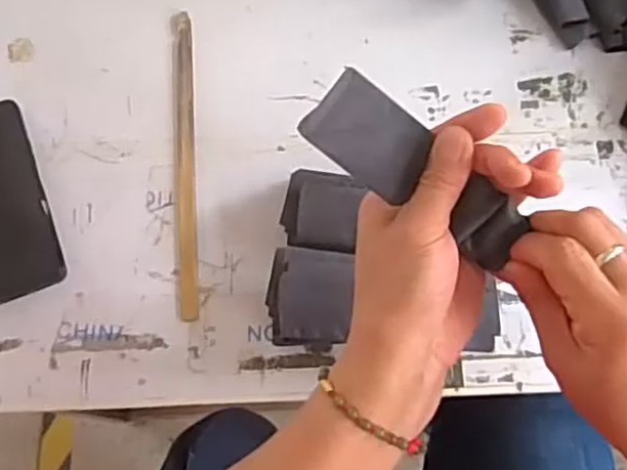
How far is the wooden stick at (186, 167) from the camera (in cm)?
57.4
